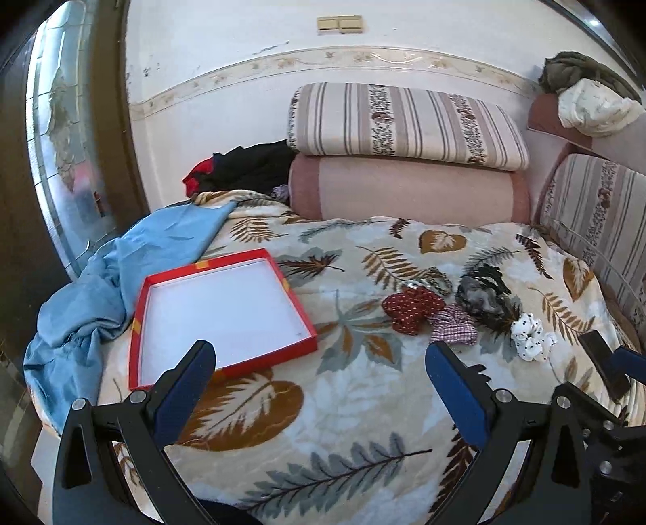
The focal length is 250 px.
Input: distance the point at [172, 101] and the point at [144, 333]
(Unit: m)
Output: 1.117
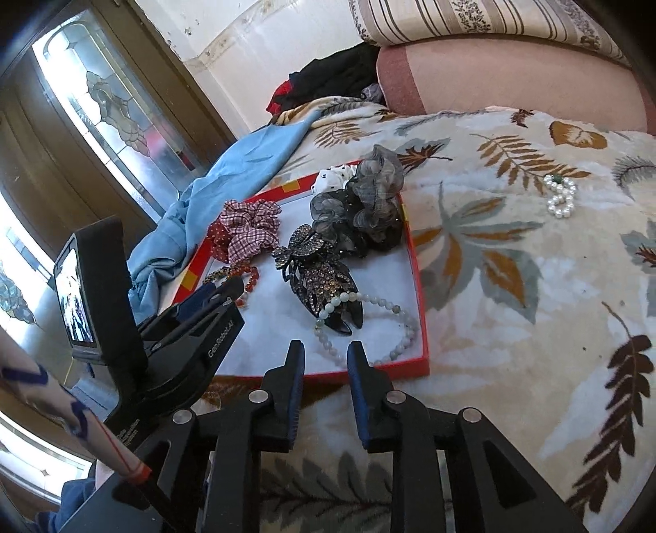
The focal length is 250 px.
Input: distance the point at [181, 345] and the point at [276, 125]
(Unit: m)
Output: 0.749
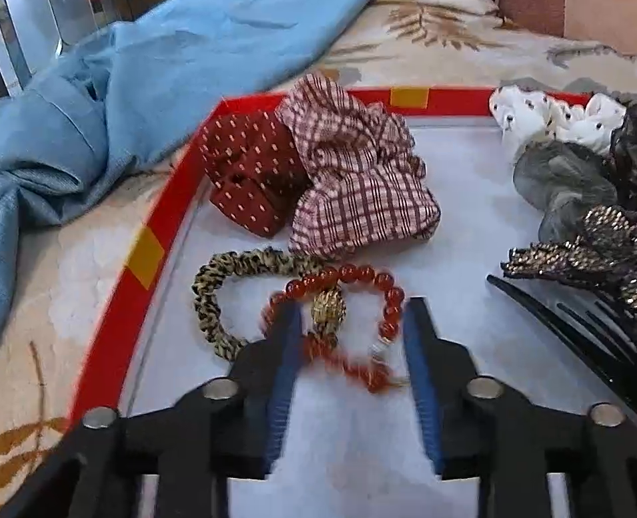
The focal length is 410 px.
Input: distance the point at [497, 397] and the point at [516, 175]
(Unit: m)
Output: 0.138
